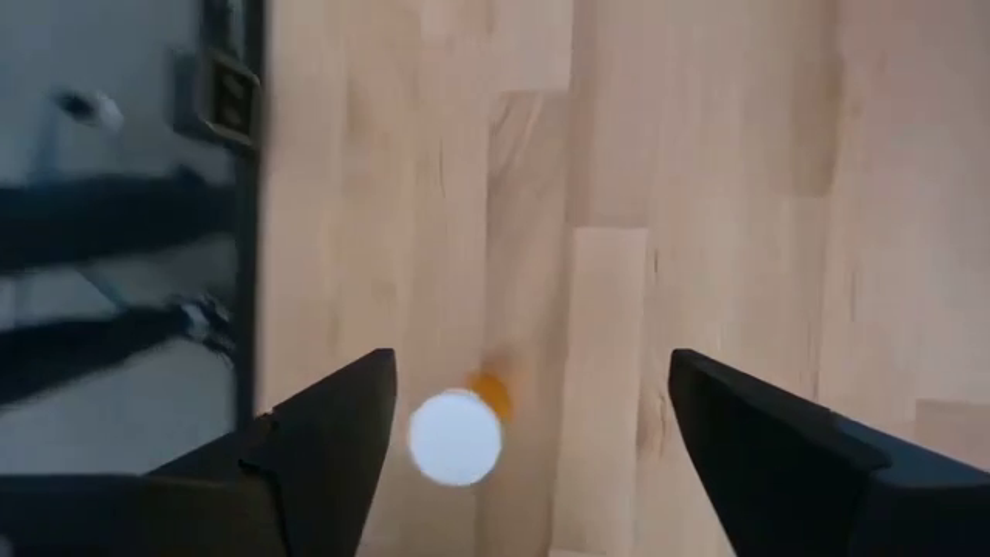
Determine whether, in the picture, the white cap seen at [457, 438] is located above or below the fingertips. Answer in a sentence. In the picture, the white cap seen at [457, 438] is below the fingertips.
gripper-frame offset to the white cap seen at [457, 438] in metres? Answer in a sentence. You'd move 0.027 m left, 0.097 m down and 0.100 m forward.
